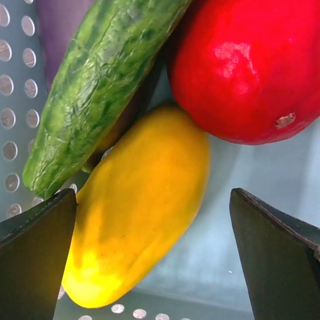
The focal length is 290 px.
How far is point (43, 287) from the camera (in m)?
0.11
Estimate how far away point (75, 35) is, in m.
0.10
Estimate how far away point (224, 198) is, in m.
0.18
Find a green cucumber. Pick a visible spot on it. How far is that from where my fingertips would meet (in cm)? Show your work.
Where the fingertips would meet: at (152, 193), depth ≈ 15.0 cm
Green cucumber: at (95, 87), depth ≈ 10.3 cm
Ahead = object depth - fingertip depth = 10.3 - 15.0 = -4.7 cm
Right of the fingertips ≈ -2.0 cm
Down from the fingertips ≈ -4.3 cm
Distance = √(ahead² + right² + down²) = √((-4.7)² + (-2.0)² + (-4.3)²) = 6.7 cm
